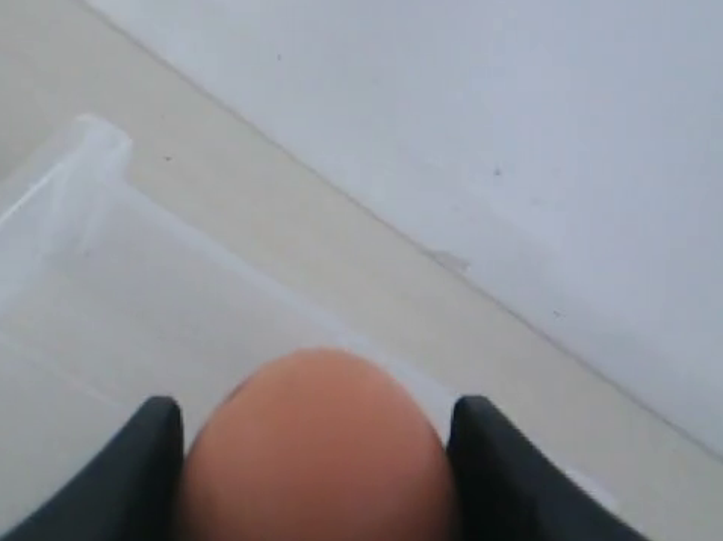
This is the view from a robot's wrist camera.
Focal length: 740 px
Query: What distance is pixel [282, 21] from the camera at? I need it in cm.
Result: Pixel [282, 21] sits 33 centimetres from the camera.
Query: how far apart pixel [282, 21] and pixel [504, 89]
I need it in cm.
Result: Between pixel [282, 21] and pixel [504, 89], the distance is 10 centimetres.
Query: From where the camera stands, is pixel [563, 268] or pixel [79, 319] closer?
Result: Depth-wise, of pixel [563, 268] and pixel [79, 319], the nearer is pixel [79, 319].
